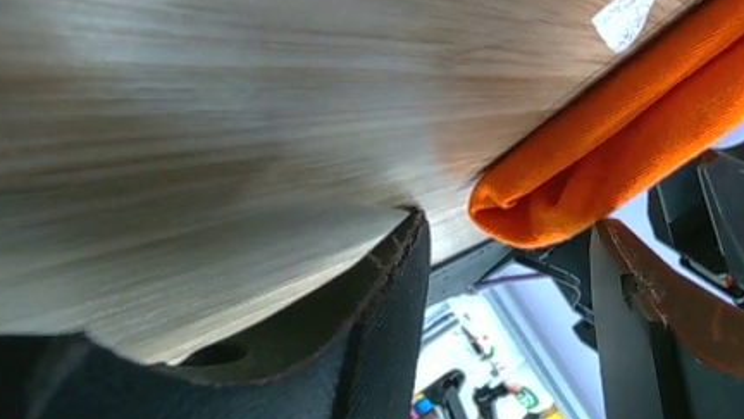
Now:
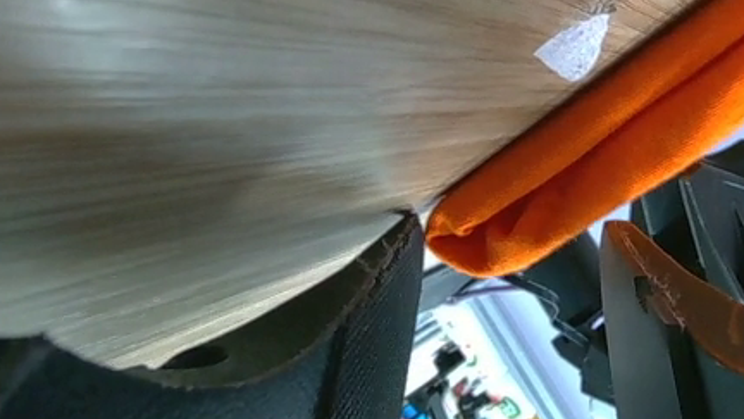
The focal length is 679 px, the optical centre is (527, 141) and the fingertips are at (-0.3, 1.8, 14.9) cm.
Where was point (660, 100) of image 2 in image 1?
[701, 70]
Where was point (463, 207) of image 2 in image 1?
[508, 179]
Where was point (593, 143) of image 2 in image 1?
[636, 113]
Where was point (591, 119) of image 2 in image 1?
[634, 90]
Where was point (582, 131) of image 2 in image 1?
[625, 102]
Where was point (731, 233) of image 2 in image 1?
out of view
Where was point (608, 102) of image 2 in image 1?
[650, 73]
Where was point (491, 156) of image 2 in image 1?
[535, 128]
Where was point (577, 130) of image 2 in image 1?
[620, 101]
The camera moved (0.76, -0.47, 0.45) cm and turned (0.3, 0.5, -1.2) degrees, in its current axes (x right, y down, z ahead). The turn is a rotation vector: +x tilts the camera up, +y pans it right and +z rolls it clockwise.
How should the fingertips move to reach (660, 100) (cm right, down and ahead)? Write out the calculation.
Match in image 1: (701, 70)
Lens distortion: small
With the camera's turn undone = (701, 70) rotated by (-0.3, -0.5, 1.2) degrees = (696, 77)
Disparity in x = 696 − 660 = 36 px
Pixels from centre = 696 − 527 = 169 px
Depth = (focal length × move right − pixels from centre × move ahead) ÷ disparity = (679 × 0.76 − 169 × 0.45) ÷ 36 = (516.04 − 76.05) ÷ 36 = 439.99 ÷ 36 = 12.2 cm
Right of the camera = (x − centre x) × depth ÷ focal length = (660 − 527) × 12.2 ÷ 679 = 2.4 cm
Down from the camera = (y − centre y) × depth ÷ focal length = (100 − 141) × 12.2 ÷ 679 = -0.7 cm
Offset = (right, down, depth) − fingertips = (2.4, -0.7, 12.2) − (-0.3, 1.8, 14.9) = (2.7, -2.5, -2.7) cm
Would the fingertips close on that exact spot? no
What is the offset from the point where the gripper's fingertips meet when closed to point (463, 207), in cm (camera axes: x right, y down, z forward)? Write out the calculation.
Match in image 1: (508, 179)
Lens distortion: small
With the camera's turn undone = (508, 179) rotated by (-0.3, -0.5, 1.2) degrees = (501, 182)
Disparity in x = 501 − 463 = 38 px
Pixels from centre = 501 − 527 = -26 px
Depth = (focal length × move right − pixels from centre × move ahead) ÷ disparity = (679 × 0.76 − (-26) × 0.45) ÷ 38 = (516.04 − (-11.7)) ÷ 38 = 527.74 ÷ 38 = 13.9 cm
Right of the camera = (x − centre x) × depth ÷ focal length = (463 − 527) × 13.9 ÷ 679 = -1.3 cm
Down from the camera = (y − centre y) × depth ÷ focal length = (207 − 141) × 13.9 ÷ 679 = 1.4 cm
Offset = (right, down, depth) − fingertips = (-1.3, 1.4, 13.9) − (-0.3, 1.8, 14.9) = (-1.0, -0.4, -1.0) cm
Would the fingertips close on that exact spot? maybe
